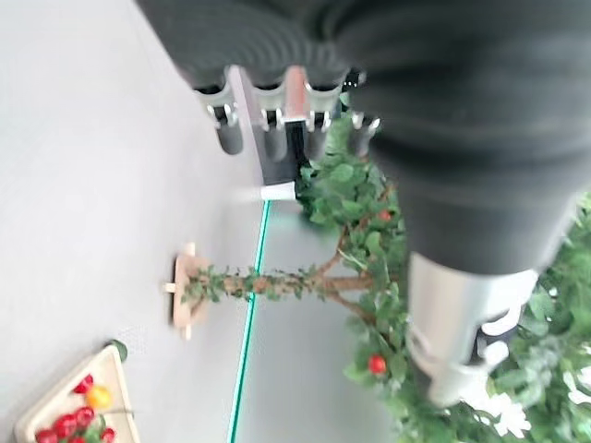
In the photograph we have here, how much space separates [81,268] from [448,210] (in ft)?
1.559

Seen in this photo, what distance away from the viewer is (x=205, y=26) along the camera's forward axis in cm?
7.0

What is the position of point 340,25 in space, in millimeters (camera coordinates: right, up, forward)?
(7, 42, 57)

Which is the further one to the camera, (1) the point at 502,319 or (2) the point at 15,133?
(2) the point at 15,133

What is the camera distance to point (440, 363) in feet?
0.264

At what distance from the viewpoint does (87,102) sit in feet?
1.386

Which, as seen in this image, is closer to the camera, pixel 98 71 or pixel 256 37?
pixel 256 37

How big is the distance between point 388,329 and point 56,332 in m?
0.576

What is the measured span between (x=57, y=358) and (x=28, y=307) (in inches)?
3.04

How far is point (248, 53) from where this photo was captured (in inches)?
3.04

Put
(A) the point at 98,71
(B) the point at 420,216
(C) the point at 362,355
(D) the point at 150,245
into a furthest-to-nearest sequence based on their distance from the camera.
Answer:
(C) the point at 362,355 > (D) the point at 150,245 > (A) the point at 98,71 > (B) the point at 420,216

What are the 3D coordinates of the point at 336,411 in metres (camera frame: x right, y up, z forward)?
(0.112, -0.567, 0.953)

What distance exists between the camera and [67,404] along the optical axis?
352mm

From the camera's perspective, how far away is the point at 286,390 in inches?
39.56

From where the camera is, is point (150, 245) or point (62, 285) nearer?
point (62, 285)

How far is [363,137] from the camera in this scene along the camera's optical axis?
0.150 metres

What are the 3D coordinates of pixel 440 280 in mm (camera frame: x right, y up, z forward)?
(33, -10, 70)

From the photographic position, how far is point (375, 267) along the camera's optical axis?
0.616 m

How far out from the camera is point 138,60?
1.808 ft

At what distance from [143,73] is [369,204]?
1.719 ft

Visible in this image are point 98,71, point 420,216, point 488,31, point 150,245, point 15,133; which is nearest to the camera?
point 488,31

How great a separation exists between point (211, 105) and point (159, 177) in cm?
54.2

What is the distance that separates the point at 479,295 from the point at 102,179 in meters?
0.525
